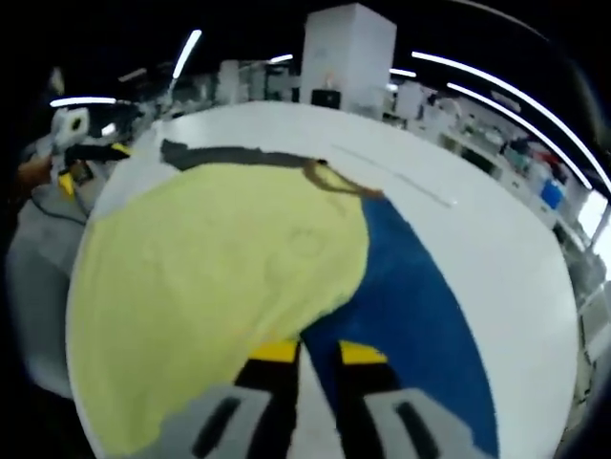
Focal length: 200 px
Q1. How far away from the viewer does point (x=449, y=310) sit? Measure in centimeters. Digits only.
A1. 14.2

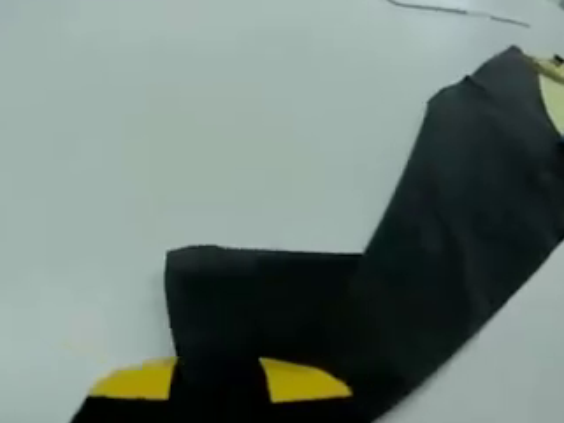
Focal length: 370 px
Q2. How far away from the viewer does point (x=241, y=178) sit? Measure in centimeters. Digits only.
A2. 18.9

